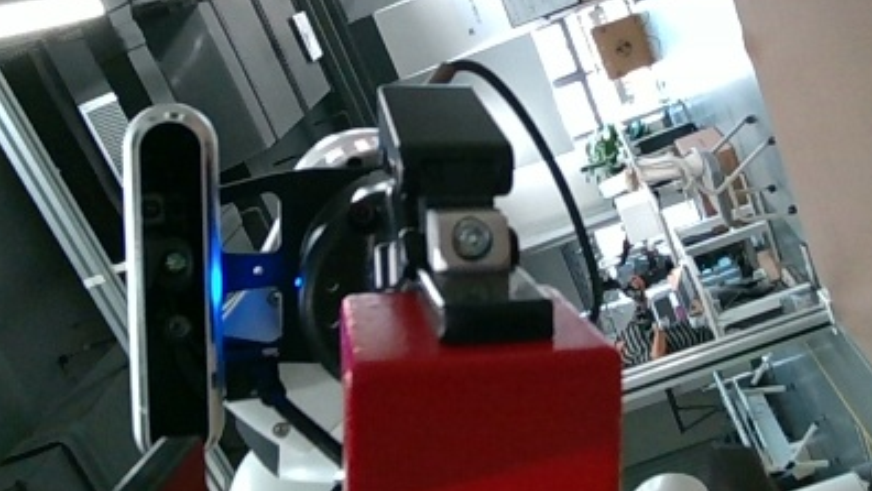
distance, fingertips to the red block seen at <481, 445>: 2.1 cm
